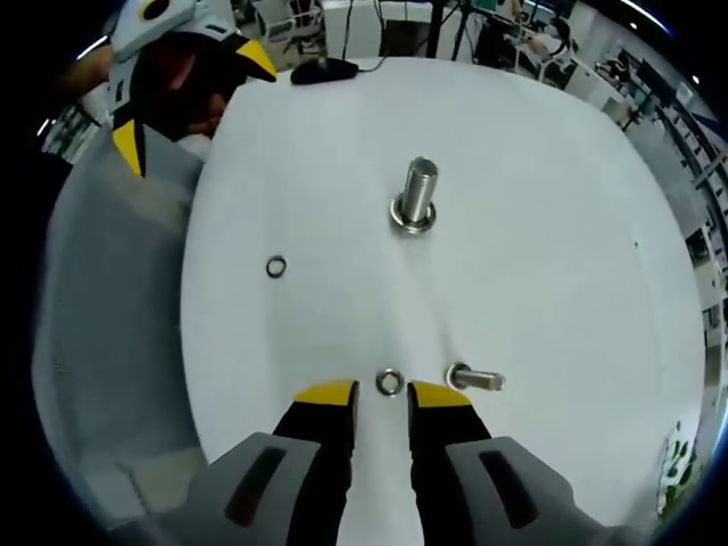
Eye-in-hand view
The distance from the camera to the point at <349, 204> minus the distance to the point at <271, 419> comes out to 57 mm.
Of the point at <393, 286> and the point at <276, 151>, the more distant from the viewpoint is the point at <276, 151>.
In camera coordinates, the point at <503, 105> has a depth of 275 mm.
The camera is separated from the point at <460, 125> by 244 mm.
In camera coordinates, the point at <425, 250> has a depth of 185 mm.
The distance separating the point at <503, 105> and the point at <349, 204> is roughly 329 mm.
